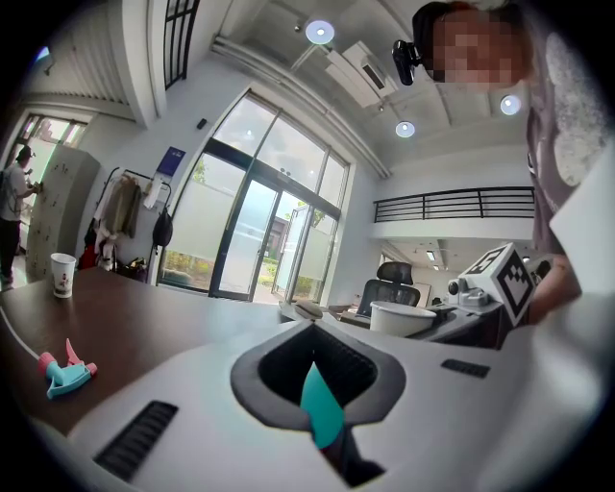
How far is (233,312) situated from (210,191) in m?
2.563

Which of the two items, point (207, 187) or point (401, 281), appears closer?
point (401, 281)

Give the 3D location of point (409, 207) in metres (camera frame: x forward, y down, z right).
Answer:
(3.632, -1.145, 2.864)

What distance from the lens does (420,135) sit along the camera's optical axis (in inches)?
127.20

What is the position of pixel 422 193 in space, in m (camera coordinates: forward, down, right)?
(3.356, -1.497, 3.146)

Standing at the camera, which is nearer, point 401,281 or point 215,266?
point 401,281

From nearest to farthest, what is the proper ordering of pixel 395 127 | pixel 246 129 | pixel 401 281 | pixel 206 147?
pixel 401 281 < pixel 206 147 < pixel 246 129 < pixel 395 127

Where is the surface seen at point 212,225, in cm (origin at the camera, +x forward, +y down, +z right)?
(224.4, -37.4, -170.0)

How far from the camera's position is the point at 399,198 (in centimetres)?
388.3

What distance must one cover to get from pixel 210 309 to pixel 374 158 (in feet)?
16.868

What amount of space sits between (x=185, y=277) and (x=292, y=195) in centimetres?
267.1

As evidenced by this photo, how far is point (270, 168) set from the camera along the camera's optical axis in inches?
106.64

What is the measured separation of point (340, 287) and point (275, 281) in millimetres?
1688

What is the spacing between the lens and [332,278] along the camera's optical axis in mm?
3531

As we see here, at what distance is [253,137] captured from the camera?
2.501 meters

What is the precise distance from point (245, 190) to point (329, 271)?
2691mm

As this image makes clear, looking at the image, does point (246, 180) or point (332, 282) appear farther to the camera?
point (332, 282)

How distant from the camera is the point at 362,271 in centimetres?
421.5

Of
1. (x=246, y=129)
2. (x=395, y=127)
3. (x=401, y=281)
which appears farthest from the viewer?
(x=395, y=127)

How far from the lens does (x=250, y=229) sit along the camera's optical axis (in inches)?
104.14

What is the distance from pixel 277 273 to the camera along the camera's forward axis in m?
3.451

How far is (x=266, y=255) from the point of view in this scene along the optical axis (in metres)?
3.165

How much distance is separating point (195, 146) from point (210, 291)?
8.075 feet
